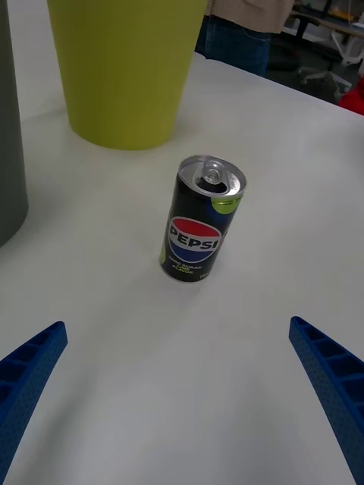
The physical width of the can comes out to 4.9 cm.
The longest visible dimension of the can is 11.2 cm.
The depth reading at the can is 21.9 cm.
